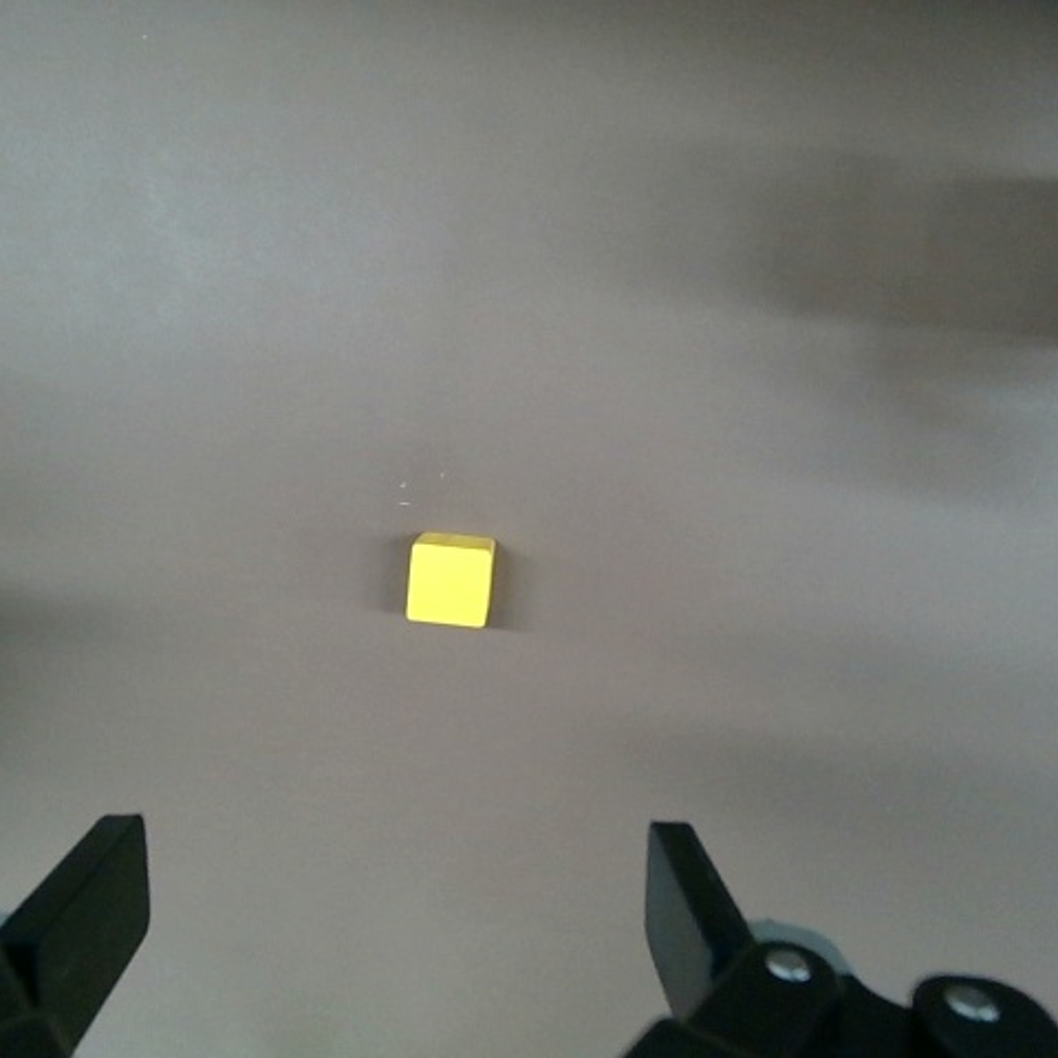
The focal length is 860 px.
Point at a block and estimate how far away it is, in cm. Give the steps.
Position in the image: (452, 578)
Opposite edges: (446, 624), (456, 534)
Size in pixels = sqrt((456 - 446)^2 + (624 - 534)^2) = 91 px
True size ≈ 5.7 cm
Depth = focal length * true size / size in pixels = 860 * 5.7 / 91 = 53.9 cm
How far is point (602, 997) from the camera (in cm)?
62.0
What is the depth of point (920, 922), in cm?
58.9
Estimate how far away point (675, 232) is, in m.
0.535
